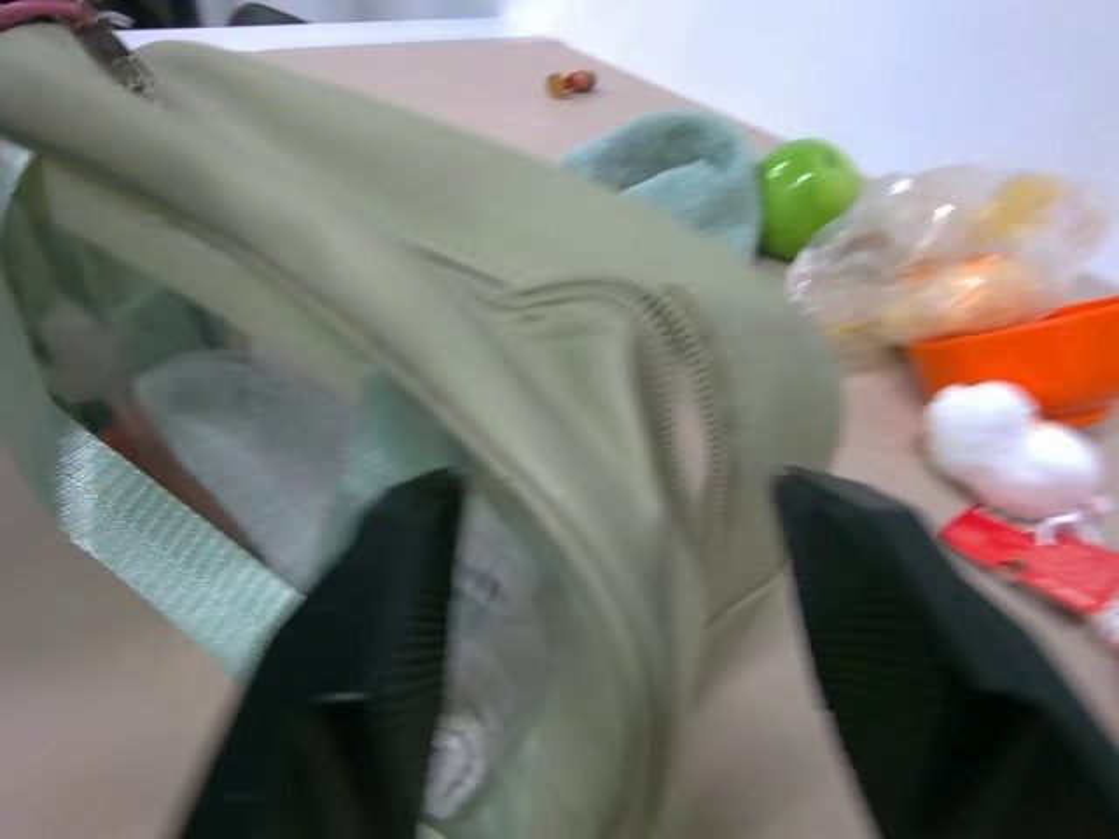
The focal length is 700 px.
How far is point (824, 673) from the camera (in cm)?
8.5
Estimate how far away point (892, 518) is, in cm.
7.9
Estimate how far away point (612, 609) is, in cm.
8.8
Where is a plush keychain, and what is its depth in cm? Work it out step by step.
Location: (1023, 464)
Opposite edges: (990, 505), (1050, 424)
Span in pixels = √((1050 − 990)² + (505 − 424)²) = 101 px
Actual span ≈ 4.2 cm
Distance = focal length × actual span ÷ span in pixels = 700 × 4.2 ÷ 101 = 29.1 cm
